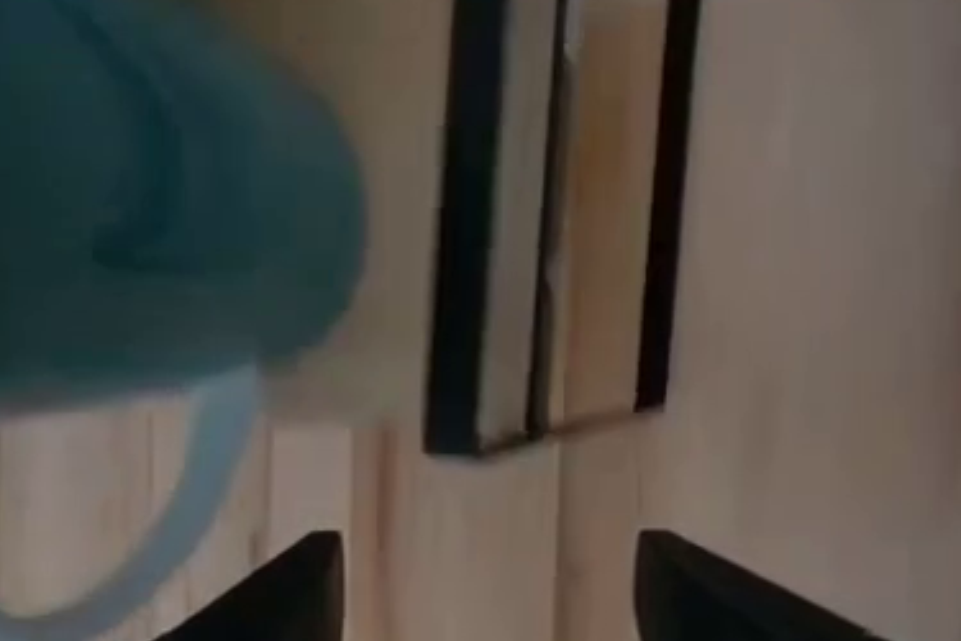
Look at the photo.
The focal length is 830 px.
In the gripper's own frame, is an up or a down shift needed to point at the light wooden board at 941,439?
down
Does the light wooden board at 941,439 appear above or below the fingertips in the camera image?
above
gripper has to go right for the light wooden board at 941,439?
yes
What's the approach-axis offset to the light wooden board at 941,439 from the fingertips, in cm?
15.5
